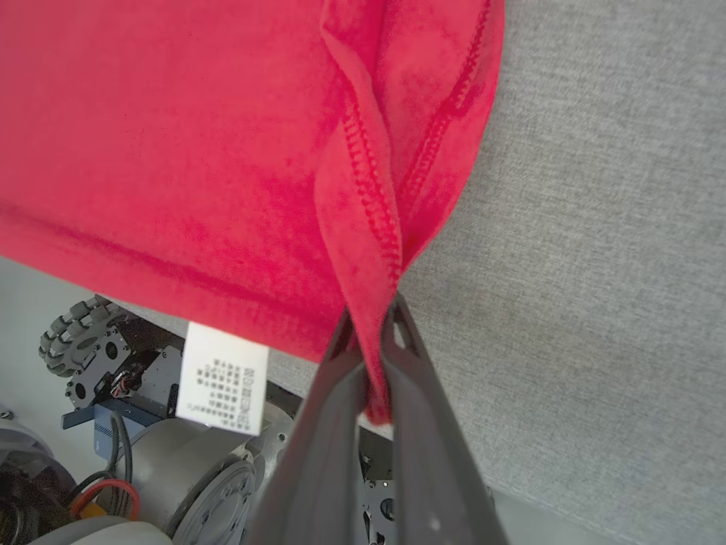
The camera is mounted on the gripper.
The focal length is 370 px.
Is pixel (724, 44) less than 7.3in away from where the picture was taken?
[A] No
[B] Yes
[B] Yes

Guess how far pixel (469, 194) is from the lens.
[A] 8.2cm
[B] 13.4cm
[B] 13.4cm

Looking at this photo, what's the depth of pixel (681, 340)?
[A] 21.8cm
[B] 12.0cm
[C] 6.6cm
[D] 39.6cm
[B] 12.0cm

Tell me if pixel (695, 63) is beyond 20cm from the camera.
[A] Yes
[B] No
[B] No

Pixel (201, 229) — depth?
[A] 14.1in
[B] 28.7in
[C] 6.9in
[C] 6.9in

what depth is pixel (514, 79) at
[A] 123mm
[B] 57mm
[A] 123mm

